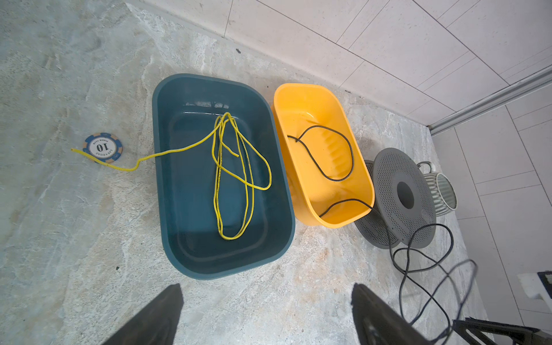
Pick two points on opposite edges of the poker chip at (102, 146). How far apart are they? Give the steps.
Actual size: about 3.4 cm
Edge pixels: (97, 158), (109, 133)
Size in pixels = sqrt((109 - 97)^2 + (158 - 133)^2) = 28 px
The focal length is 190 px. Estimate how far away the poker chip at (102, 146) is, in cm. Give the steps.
Distance from the camera = focal length * actual size / size in pixels = 190 * 3.4 / 28 = 23.1 cm
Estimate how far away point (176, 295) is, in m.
0.090
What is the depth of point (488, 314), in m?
0.570
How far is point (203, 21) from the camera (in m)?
0.389
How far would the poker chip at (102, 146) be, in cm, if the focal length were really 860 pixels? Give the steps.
Distance from the camera = focal length * actual size / size in pixels = 860 * 3.4 / 28 = 104.4 cm
